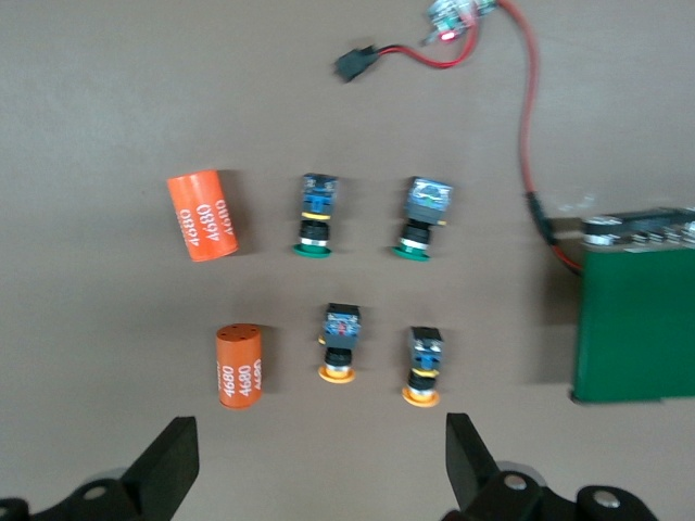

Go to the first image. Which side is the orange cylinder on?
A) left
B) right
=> A) left
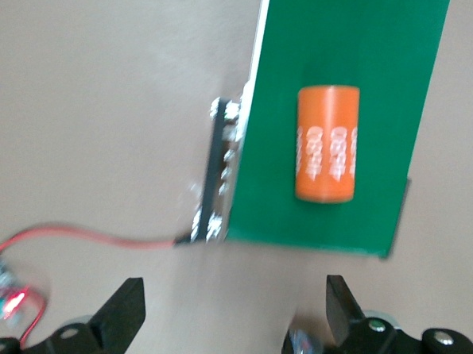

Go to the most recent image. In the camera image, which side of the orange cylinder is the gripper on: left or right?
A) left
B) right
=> A) left
